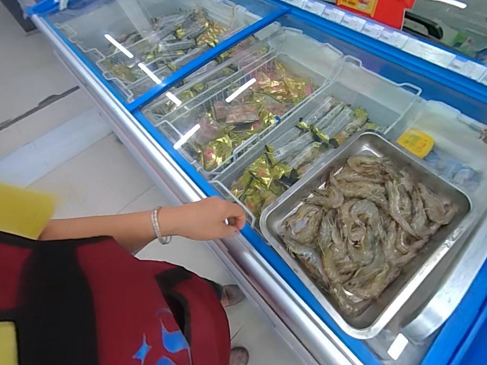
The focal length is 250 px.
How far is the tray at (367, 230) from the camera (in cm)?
52.4
